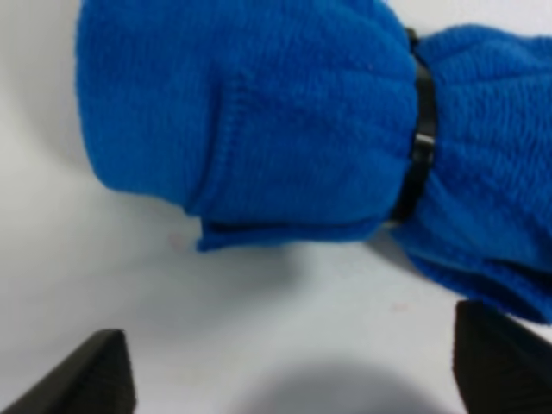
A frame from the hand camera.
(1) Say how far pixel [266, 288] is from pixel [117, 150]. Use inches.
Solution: About 2.6 inches.
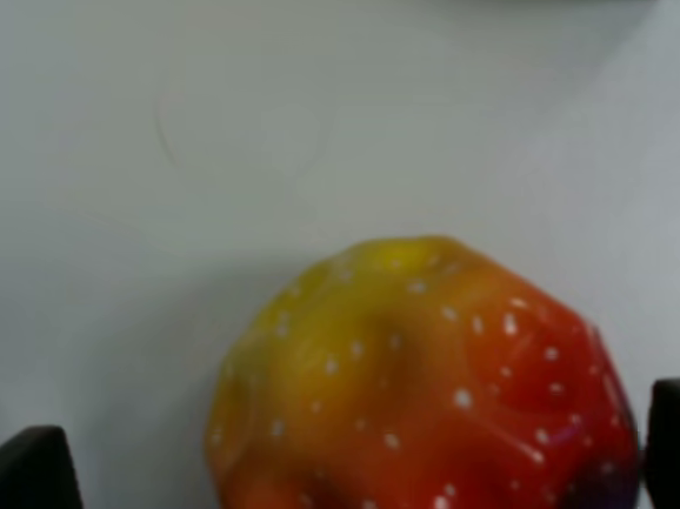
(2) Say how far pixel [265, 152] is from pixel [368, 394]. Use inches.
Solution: About 2.9 inches.
